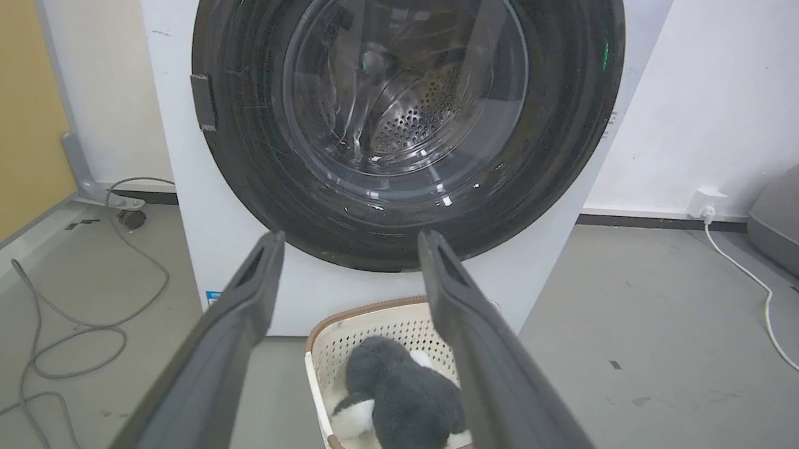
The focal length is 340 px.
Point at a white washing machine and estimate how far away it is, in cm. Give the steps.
Position in the image: (390, 107)
Edge pixels: (171, 157), (604, 157)
Size in pixels = 604 - 171 = 433 px
Real size ~ 59.8 cm
Depth = focal length * real size / size in pixels = 340 * 59.8 / 433 = 47.0 cm
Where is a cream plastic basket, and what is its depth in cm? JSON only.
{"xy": [396, 319], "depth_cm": 59.3}
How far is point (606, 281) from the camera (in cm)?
91.6
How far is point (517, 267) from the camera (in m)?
0.579
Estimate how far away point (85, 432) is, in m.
0.504
